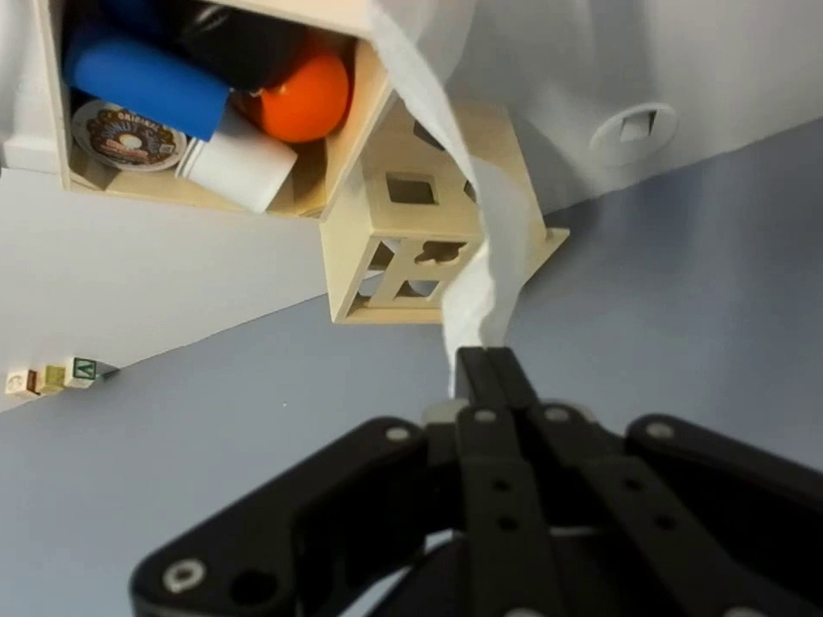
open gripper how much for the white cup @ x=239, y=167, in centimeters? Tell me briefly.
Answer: It measures about 4.0 cm.
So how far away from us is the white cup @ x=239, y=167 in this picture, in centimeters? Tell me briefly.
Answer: It's about 28.8 cm away.
